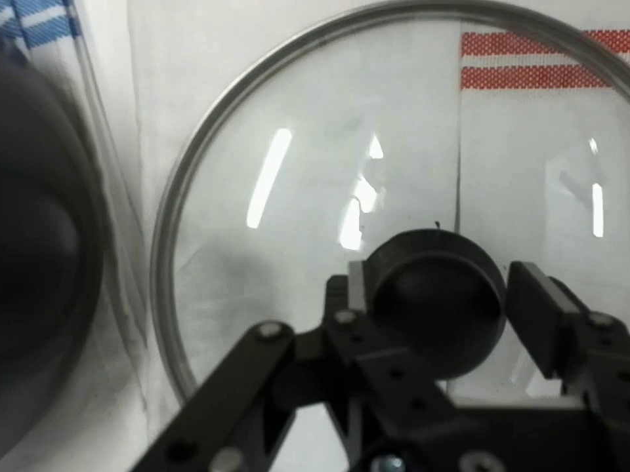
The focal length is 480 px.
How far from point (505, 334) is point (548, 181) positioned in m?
0.069

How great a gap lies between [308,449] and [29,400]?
119 mm

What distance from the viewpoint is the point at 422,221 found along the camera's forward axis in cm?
21.2

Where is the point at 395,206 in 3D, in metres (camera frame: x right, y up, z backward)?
(0.036, 0.013, -0.214)

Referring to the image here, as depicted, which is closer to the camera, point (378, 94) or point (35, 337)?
point (35, 337)

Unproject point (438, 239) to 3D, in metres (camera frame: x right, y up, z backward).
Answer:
(0.042, -0.001, -0.162)

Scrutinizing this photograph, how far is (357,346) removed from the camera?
11.2 centimetres

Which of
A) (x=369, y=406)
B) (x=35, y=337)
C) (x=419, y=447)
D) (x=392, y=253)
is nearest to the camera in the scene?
(x=419, y=447)

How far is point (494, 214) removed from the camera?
0.678ft

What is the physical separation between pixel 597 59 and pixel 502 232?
0.269 feet

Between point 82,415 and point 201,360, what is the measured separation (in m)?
0.073

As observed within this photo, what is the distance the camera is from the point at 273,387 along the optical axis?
0.103 m

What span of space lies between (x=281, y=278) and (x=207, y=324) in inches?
1.67

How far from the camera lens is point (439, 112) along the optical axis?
8.18 inches

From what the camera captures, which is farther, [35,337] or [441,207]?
[441,207]

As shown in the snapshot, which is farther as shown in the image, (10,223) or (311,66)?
(311,66)

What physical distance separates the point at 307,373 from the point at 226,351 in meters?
0.126

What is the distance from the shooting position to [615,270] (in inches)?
7.83

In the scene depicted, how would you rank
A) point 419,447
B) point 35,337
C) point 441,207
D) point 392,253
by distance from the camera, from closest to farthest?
1. point 419,447
2. point 392,253
3. point 35,337
4. point 441,207

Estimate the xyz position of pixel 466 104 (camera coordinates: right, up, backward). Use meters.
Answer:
(0.066, 0.057, -0.206)

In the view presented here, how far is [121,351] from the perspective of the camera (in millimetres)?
246

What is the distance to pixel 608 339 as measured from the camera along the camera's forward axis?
114mm

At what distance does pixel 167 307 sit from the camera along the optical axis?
0.229 m
